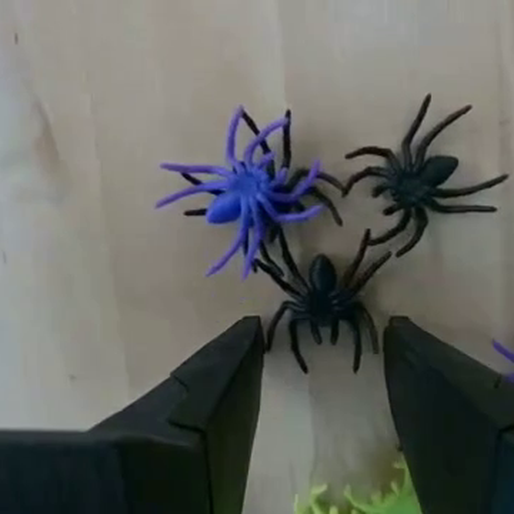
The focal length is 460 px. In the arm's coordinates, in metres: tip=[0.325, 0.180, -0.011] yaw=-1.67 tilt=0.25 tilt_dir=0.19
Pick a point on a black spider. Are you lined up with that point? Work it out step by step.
Black spider: pixel (321, 294)
Spot straight below the gripper: (328, 341)
Offset right in the picture ≈ -0.001 m
Offset up in the picture ≈ 0.012 m
Picture right, in the arm's axes = (cos(yaw), sin(yaw)) = (cos(-1.67), sin(-1.67)) = (-0.099, -0.995)
Picture up, in the arm's axes = (-sin(yaw), cos(yaw)) = (0.995, -0.099)
Move = offset right × picture right + offset up × picture up = -0.001 × (-0.099, -0.995) + 0.012 × (0.995, -0.099) = (0.012, 0.000) m
Target = tip + move = (0.325, 0.180) + (0.012, 0.000) = (0.337, 0.180) m
Distance to move = √(0.012² + 0.000²) = 0.012 m
Lined up (within 0.02 m)? 0.012 < 0.02, so yes
